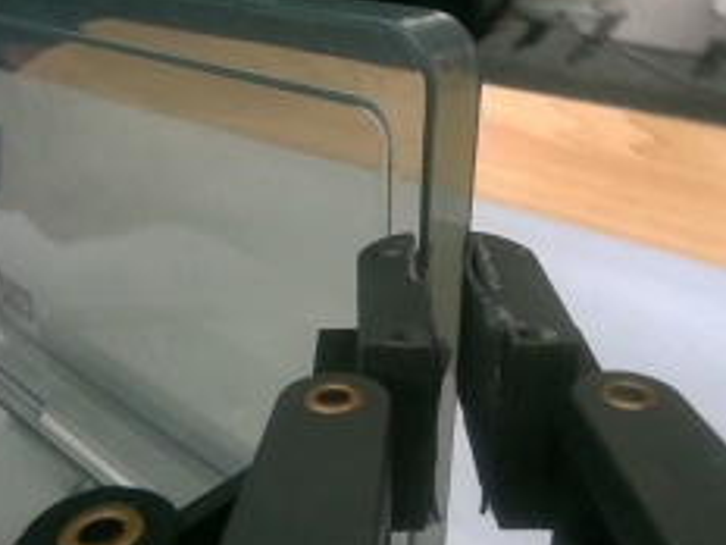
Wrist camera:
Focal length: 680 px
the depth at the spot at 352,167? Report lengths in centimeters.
11.3 cm

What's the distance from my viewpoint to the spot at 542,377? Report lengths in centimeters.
7.7 cm

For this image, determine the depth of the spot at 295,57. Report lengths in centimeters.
11.2 cm

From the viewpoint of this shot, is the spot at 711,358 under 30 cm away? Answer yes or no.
yes

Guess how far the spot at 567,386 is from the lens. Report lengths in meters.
0.076 m

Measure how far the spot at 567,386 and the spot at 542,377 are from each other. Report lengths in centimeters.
0.3 cm

